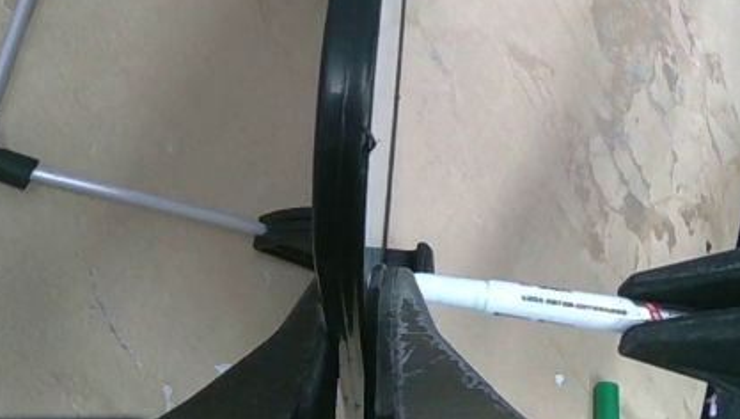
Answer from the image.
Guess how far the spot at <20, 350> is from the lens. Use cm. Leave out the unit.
23.4

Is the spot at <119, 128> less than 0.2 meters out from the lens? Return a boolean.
false

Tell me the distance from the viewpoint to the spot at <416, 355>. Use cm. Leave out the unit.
10.3

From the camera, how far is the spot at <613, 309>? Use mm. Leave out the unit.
216

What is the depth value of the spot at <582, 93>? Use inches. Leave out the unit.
17.2

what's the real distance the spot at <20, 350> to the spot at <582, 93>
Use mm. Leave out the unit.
324

